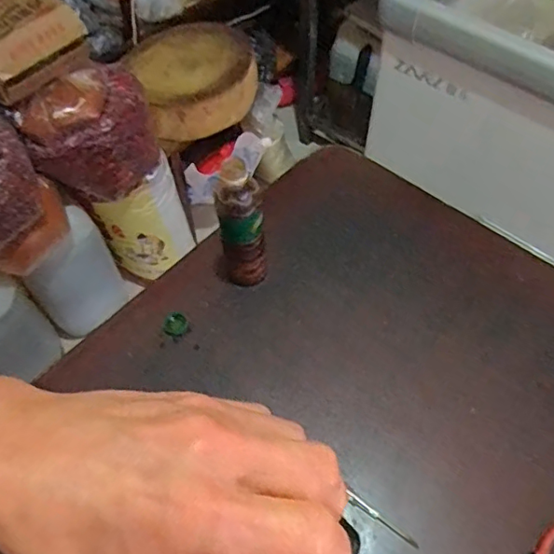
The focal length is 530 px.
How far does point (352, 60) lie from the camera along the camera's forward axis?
1.753 m

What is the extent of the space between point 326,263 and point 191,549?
0.647 meters

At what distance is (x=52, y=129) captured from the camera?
1130 millimetres

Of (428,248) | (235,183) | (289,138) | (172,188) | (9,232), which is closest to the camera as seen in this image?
(235,183)

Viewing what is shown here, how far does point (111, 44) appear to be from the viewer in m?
1.475

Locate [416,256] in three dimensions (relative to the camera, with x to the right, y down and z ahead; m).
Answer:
(0.213, -0.032, 0.817)

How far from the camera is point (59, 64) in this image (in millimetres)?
1152

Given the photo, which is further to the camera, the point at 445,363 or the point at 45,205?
the point at 45,205

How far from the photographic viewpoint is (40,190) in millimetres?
1069

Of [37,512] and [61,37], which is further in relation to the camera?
[61,37]

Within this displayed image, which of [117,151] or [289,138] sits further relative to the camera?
[289,138]

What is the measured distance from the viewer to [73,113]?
1129 mm

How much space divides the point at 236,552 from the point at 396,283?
0.634 meters

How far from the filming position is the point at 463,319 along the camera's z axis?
0.747 m

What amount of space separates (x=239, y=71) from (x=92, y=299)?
2.465 ft

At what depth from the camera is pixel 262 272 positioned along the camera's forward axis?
2.555 ft

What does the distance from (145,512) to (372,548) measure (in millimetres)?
485

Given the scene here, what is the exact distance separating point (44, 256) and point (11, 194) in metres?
0.227

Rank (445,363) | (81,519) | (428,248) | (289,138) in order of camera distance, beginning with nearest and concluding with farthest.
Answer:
(81,519) → (445,363) → (428,248) → (289,138)

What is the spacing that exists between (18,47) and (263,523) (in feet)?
3.705

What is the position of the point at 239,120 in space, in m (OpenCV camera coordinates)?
(-0.105, -0.435, 1.486)

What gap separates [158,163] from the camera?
1.280m

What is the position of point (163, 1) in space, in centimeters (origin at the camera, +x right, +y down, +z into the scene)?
(-32.0, -77.7, 150.6)
